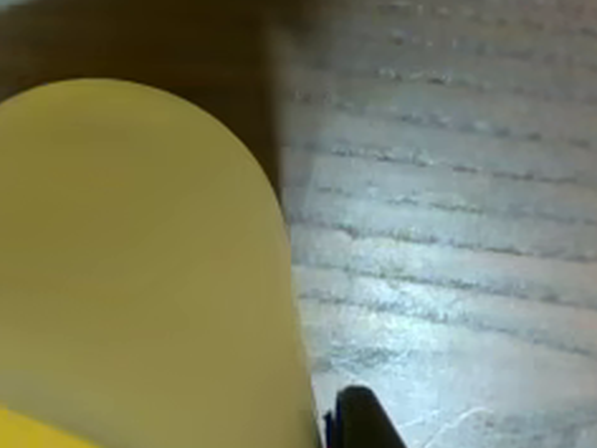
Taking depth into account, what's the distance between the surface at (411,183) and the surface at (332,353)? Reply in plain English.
Roughly 3.7 cm.
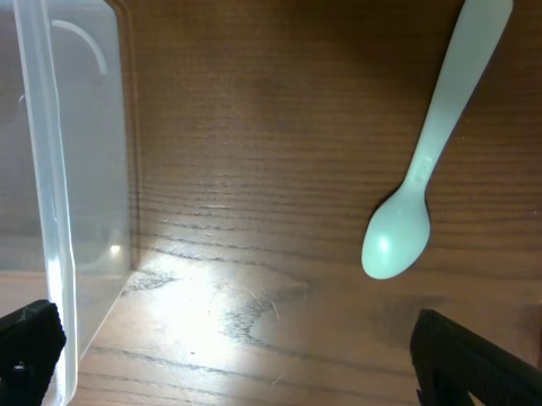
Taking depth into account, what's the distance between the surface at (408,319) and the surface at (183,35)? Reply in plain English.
Roughly 21.1 cm.
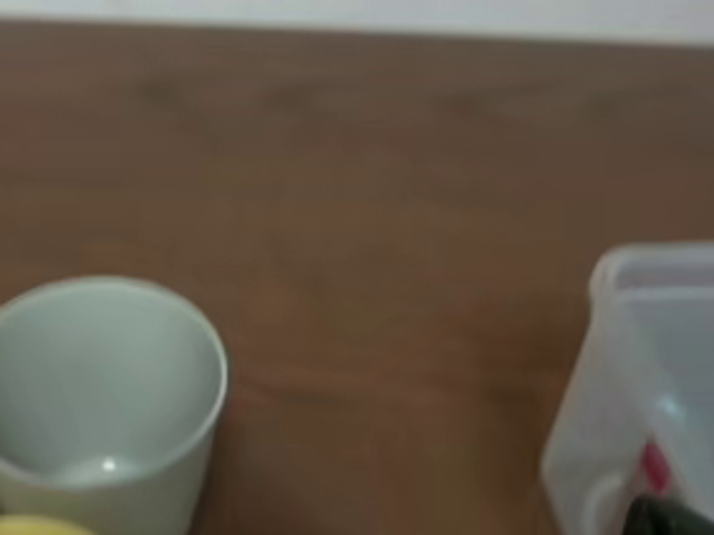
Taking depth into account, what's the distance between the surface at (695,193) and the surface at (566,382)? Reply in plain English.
Roughly 18.7 cm.
